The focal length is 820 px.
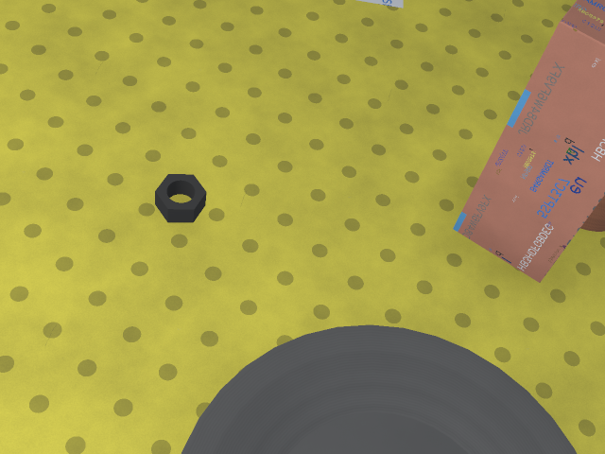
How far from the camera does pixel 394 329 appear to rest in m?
0.56

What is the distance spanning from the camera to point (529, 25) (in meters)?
0.79

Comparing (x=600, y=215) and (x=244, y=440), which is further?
(x=600, y=215)

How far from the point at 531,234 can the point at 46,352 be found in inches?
13.50

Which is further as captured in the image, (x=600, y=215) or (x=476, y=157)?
(x=476, y=157)

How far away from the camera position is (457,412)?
0.54m

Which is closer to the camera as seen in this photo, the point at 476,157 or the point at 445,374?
the point at 445,374

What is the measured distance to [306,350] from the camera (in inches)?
21.21

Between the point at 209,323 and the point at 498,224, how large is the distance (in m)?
0.22

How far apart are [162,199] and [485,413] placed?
0.879ft

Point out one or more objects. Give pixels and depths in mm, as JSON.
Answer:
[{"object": "nut", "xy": [181, 187], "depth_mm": 611}]

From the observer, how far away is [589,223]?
2.129 feet

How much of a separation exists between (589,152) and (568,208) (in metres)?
0.05

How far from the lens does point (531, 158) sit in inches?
21.43

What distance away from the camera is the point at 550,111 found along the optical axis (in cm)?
51.1

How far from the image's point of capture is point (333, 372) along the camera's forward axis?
0.54 m

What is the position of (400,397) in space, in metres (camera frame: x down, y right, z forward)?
(0.112, 0.064, 0.541)

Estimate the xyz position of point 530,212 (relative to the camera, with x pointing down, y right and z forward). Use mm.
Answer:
(-10, 160, 576)
